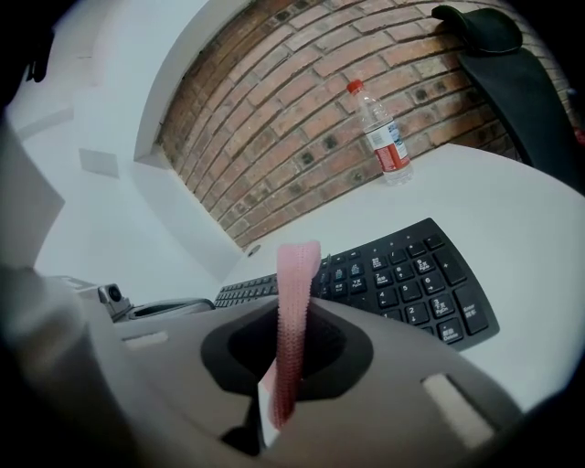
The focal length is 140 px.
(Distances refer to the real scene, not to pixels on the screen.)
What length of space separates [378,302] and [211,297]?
62.6 centimetres

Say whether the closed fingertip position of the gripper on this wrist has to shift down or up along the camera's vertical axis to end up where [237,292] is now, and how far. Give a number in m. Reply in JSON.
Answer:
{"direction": "down", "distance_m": 0.077}

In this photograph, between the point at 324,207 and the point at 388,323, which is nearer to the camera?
the point at 388,323

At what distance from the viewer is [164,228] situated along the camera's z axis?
0.44 m

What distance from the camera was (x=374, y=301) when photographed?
0.10 meters

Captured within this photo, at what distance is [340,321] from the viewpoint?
0.205 feet

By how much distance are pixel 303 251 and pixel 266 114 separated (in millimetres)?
421

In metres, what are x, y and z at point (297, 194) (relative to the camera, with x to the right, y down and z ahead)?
(0.014, -0.115, 0.436)

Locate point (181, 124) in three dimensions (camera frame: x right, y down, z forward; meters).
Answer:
(-0.450, -0.424, 0.382)

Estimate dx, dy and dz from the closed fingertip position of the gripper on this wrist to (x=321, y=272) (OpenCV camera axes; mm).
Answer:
(42, 0, 58)

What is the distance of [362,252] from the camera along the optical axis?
0.15m

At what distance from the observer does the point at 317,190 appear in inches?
16.14

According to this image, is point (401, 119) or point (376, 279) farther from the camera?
point (401, 119)

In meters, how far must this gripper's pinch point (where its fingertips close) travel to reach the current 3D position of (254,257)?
0.37

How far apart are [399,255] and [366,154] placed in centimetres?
31.6

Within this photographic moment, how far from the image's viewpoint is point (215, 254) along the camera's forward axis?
0.58 metres

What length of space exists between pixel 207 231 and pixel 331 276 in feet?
2.03

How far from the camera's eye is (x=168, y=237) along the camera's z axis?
44.7cm

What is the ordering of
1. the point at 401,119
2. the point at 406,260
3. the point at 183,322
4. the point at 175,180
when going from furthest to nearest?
the point at 175,180
the point at 401,119
the point at 406,260
the point at 183,322

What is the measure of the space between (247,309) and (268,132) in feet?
1.43

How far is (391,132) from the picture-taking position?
0.616 ft

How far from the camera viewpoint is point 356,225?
24.6 centimetres

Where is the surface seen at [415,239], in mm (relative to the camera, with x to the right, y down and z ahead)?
(121, 10, 110)

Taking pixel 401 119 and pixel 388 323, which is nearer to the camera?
pixel 388 323

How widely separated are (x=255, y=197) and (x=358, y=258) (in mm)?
427

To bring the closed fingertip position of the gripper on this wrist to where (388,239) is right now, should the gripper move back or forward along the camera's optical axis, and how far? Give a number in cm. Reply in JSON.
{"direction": "forward", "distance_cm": 2.8}

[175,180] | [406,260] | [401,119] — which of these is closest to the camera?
[406,260]
